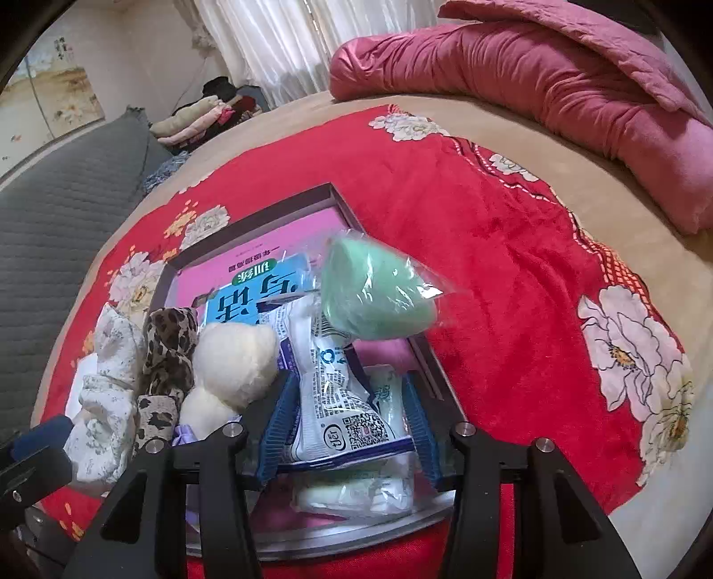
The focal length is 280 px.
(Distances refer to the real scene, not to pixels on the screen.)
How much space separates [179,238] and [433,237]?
43.3 cm

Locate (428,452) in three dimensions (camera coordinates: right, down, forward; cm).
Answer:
(2.3, 4.3, 7.0)

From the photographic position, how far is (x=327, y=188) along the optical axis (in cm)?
28.4

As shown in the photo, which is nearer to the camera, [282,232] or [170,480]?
[170,480]

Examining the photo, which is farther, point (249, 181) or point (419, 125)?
point (249, 181)

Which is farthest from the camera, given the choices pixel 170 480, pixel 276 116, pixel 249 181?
pixel 276 116

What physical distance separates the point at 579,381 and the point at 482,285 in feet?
0.308

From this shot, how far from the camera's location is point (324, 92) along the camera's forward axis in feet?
3.903

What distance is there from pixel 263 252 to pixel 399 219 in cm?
14.2

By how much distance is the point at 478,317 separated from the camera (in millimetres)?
159

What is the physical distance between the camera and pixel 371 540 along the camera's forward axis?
3.32 inches

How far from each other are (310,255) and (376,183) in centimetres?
13.8

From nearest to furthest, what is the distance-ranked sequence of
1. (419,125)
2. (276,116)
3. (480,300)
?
(480,300)
(419,125)
(276,116)

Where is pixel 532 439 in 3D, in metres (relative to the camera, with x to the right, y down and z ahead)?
(0.096, 0.071, 0.110)

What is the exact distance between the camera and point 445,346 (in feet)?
0.511

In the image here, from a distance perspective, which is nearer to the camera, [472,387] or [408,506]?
[408,506]

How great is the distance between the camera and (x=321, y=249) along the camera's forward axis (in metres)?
0.252

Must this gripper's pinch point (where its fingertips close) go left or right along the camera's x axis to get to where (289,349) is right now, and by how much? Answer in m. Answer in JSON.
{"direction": "left", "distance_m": 0.027}

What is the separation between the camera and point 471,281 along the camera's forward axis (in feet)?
0.588

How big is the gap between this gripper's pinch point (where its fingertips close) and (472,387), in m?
0.067

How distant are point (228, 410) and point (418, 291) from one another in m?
0.089

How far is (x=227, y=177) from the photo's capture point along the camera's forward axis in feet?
1.676

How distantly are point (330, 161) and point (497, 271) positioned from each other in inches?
13.36

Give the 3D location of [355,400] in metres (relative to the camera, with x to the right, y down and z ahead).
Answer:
(0.001, 0.038, 0.105)

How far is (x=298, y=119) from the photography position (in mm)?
788

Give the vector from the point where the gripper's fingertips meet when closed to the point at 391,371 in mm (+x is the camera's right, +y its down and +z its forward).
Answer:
(19, -3, 7)

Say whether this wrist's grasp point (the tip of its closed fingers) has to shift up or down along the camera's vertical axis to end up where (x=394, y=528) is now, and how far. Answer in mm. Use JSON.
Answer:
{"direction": "down", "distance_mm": 58}
